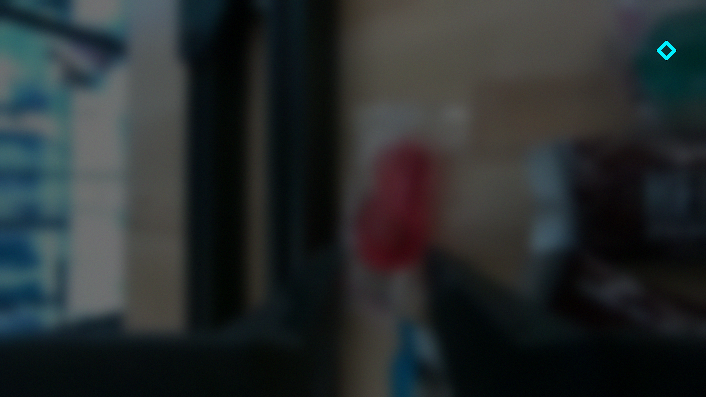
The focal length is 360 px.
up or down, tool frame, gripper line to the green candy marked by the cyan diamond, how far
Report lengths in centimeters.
6.0 centimetres up
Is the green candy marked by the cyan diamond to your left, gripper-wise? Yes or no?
no
